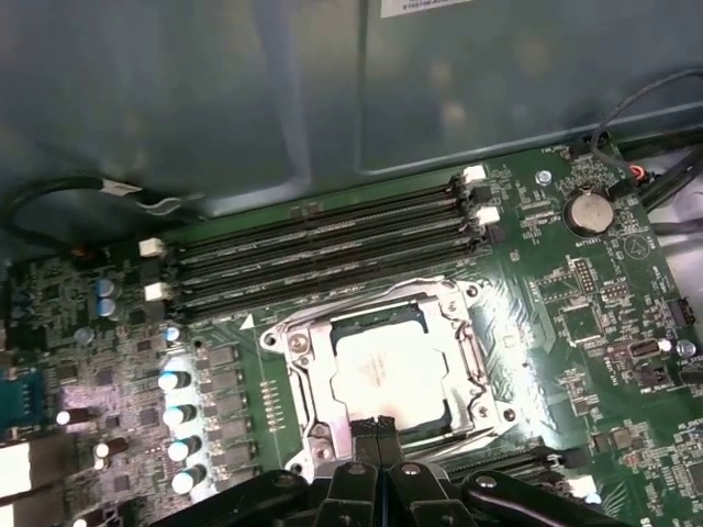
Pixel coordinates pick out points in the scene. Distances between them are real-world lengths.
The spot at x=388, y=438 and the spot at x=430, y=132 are 12 cm apart.
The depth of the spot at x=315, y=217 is 21 cm.
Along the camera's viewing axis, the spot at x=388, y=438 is 14 cm out.
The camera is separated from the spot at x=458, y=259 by 20 cm.
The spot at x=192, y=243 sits 20 cm from the camera.
